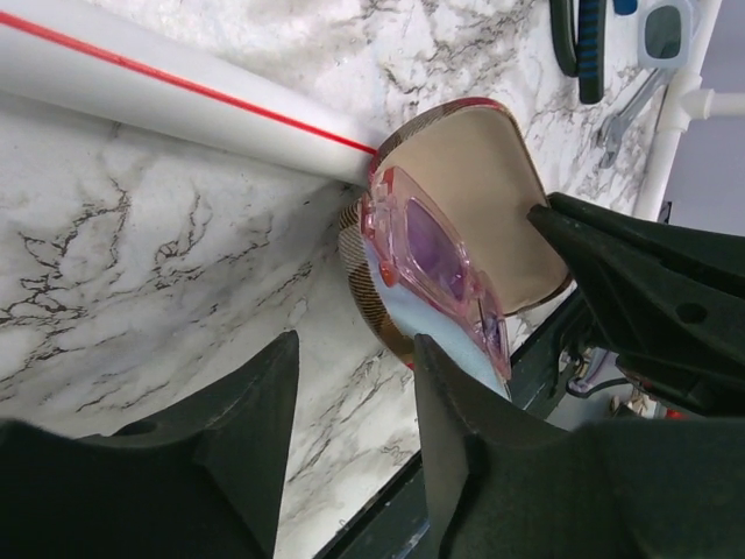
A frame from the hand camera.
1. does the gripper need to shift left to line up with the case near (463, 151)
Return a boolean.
False
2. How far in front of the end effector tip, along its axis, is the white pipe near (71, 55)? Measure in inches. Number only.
0.9
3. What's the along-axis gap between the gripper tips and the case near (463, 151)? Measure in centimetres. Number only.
7.4
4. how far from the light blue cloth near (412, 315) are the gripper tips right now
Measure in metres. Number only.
0.036
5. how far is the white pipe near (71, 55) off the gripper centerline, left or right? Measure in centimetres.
left 6.1
